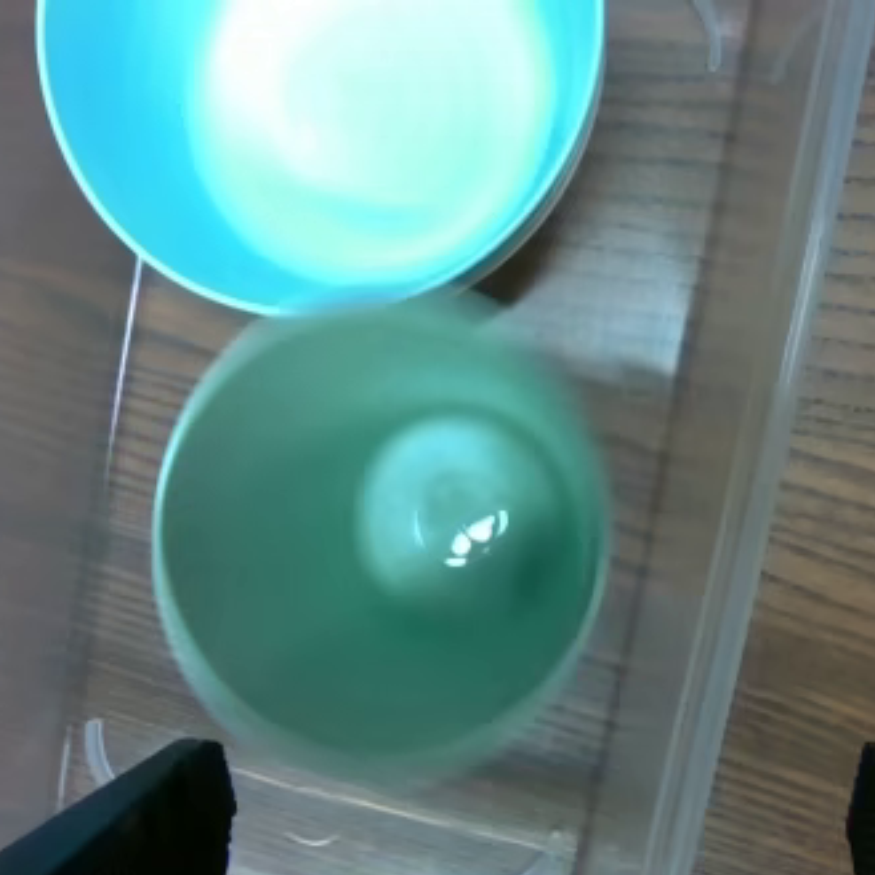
Q1. Straight-line distance, gripper fingertips to the blue cup located at <325, 144>? (Unit: cm)
A1. ~18.3 centimetres.

Q2. Straight-line distance, gripper fingertips to the container located at <519, 860>? (Unit: cm)
A2. ~17.4 centimetres.

